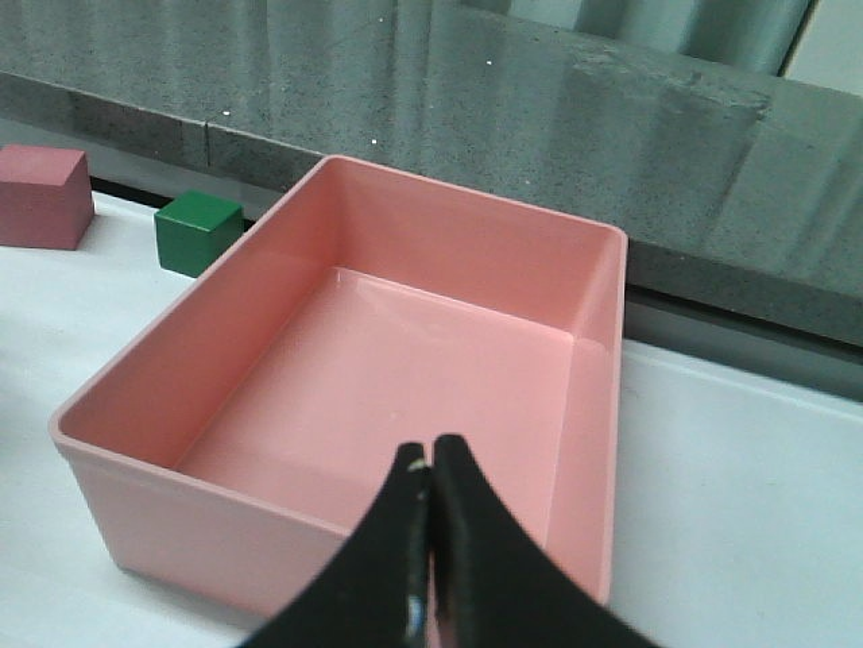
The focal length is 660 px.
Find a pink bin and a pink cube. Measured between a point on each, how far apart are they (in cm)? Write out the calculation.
Pink bin: at (397, 307), depth ~ 53.7 cm
Pink cube: at (46, 199), depth ~ 51.1 cm
Difference in the image plane ~ 27.8 cm
Depth difference = 53.7 - 51.1 = 2.6 cm
Total distance = sqrt(difference in the image plane**2 + depth difference**2) = sqrt(27.8**2 + 2.6**2) = 27.9 cm
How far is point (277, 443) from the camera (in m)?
0.41
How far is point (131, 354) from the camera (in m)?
0.32
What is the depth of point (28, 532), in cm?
34.6
